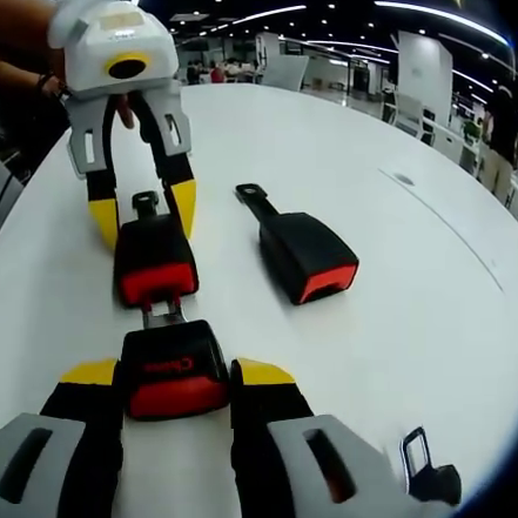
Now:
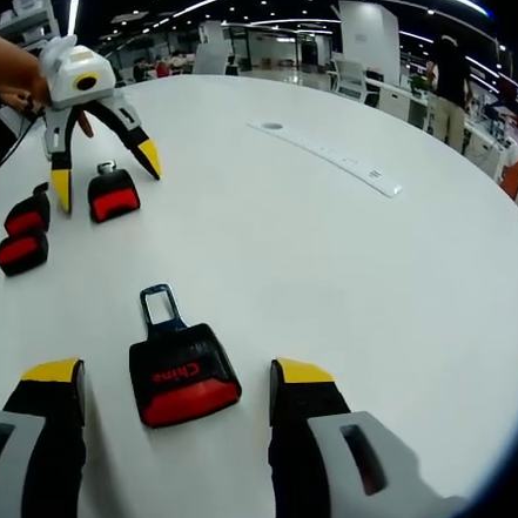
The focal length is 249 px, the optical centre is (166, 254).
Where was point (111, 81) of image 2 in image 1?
moved
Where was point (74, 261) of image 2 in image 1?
hidden
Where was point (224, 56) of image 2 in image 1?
[299, 73]
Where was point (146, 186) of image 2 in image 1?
hidden
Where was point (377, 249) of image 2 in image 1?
out of view
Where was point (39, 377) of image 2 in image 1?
on the gripper
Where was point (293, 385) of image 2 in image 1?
on the gripper
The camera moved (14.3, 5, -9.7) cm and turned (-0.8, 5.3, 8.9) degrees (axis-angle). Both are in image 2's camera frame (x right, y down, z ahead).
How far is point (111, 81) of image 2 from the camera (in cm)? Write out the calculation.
In image 1: it moved, so can't triangulate
Depth ≈ 20.6 cm
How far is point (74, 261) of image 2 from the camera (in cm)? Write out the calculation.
In image 1: hidden, so can't triangulate
Depth ≈ 21.6 cm
